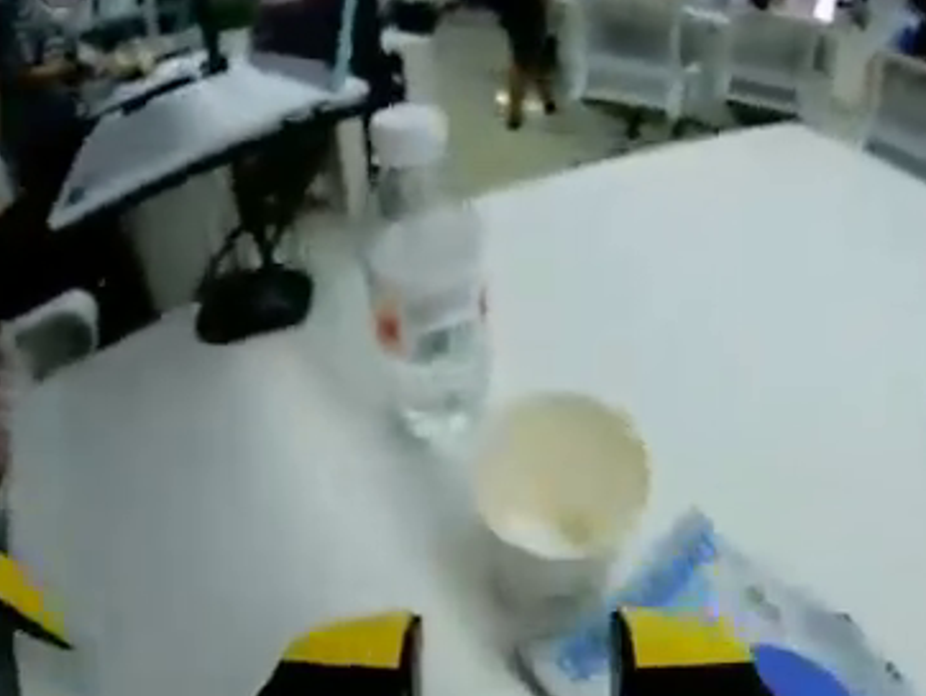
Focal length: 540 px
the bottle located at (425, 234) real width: 2.0 inches.
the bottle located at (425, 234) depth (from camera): 8.6 inches.
